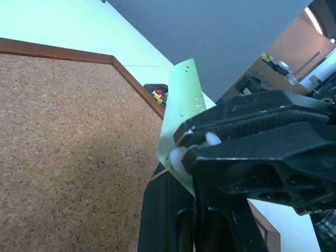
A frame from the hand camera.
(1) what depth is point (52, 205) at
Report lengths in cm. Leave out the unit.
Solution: 10.4
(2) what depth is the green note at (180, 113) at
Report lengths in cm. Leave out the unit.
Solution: 7.2
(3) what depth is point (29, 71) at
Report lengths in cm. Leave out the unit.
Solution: 16.2
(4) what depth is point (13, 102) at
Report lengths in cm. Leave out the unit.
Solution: 13.2
